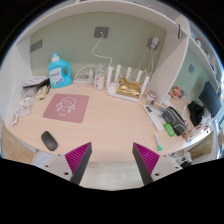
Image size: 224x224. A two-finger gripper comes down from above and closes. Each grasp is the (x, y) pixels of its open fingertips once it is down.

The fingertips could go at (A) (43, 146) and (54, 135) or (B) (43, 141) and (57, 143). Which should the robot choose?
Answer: A

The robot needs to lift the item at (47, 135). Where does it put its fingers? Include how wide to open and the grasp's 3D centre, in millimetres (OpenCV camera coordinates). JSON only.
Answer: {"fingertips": [[44, 147], [54, 135]], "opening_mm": 86, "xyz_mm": [-291, 138, 308]}

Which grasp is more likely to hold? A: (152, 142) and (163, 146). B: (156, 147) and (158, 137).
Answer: A

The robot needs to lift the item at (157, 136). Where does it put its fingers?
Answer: [[153, 144], [161, 140]]

